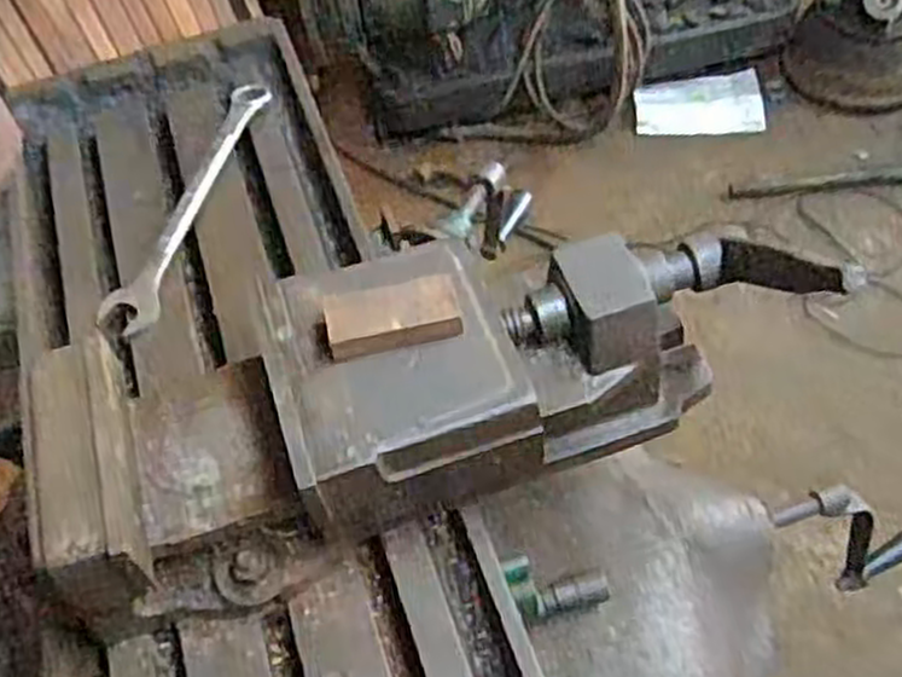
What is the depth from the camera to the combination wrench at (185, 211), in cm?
77.0
